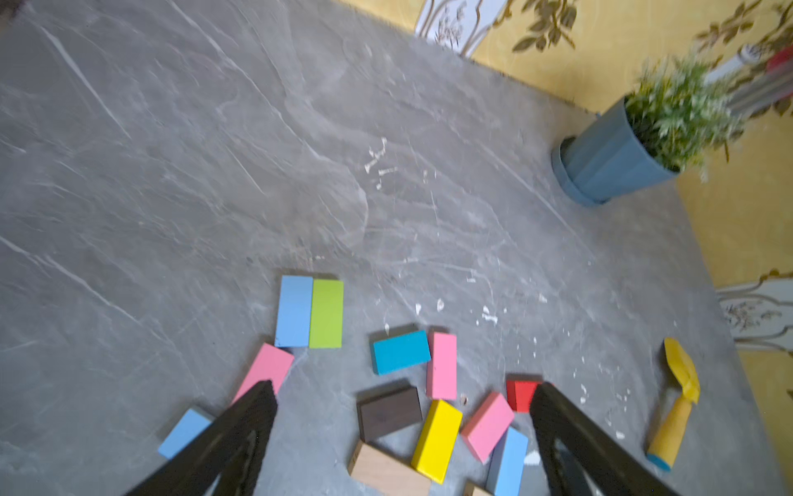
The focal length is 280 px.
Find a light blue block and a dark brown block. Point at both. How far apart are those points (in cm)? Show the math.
Light blue block: pixel (293, 327), depth ≈ 25.3 cm
Dark brown block: pixel (389, 412), depth ≈ 26.2 cm
Offset across the image ≈ 11.7 cm
Depth offset = 26.2 − 25.3 = 0.9 cm
Distance = √(offset across the image² + depth offset²) = √(11.7² + 0.9²) = 11.7 cm
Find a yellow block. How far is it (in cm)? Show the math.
Pixel: (444, 417)
Edge pixels: (420, 435), (454, 446)
Span in the image = √((454 − 420)² + (446 − 435)²) = 36 px
Physical span ≈ 3.5 cm
Depth = focal length × physical span ÷ span in the image = 280 × 3.5 ÷ 36 = 27.2 cm
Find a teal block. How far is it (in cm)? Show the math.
Pixel: (400, 352)
Edge pixels: (372, 360), (428, 345)
Span in the image = √((428 − 372)² + (360 − 345)²) = 58 px
Physical span ≈ 6.1 cm
Depth = focal length × physical span ÷ span in the image = 280 × 6.1 ÷ 58 = 29.4 cm
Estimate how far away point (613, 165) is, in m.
0.414
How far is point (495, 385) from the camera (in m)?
0.327
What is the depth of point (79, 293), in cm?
21.8
